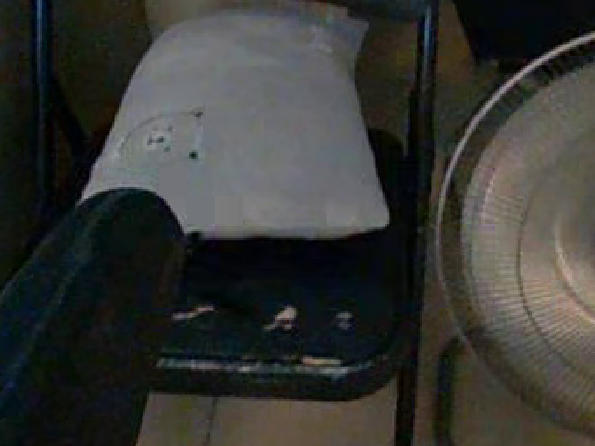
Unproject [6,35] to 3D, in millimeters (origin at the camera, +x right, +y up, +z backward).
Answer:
(-296, 192, -732)

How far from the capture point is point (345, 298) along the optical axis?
63.5 cm

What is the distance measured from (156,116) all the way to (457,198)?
31.7 centimetres

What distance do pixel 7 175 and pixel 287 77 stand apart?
307 millimetres

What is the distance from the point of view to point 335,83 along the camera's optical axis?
715 millimetres

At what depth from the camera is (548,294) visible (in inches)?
27.37

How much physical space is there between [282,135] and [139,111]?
0.147 metres

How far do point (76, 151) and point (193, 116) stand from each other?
0.201m

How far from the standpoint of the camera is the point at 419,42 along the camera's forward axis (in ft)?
2.224

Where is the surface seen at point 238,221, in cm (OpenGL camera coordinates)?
(-5.0, 0.2, -62.2)

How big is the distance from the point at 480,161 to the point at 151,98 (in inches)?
13.28

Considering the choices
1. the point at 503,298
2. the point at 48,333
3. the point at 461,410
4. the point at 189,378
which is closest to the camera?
the point at 48,333

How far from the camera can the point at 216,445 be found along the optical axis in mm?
927

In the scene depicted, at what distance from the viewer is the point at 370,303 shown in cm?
62.8

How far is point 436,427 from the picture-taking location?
91.1cm

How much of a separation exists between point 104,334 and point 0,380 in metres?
0.014

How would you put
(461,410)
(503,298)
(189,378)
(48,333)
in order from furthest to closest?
(461,410), (503,298), (189,378), (48,333)

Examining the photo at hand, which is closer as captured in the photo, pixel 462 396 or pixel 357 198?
pixel 357 198

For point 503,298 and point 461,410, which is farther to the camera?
point 461,410

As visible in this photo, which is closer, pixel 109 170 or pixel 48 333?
pixel 48 333

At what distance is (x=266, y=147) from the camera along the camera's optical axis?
2.111 ft

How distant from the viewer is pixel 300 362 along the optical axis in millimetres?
595

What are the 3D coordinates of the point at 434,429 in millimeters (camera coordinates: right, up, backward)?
(175, -260, -911)
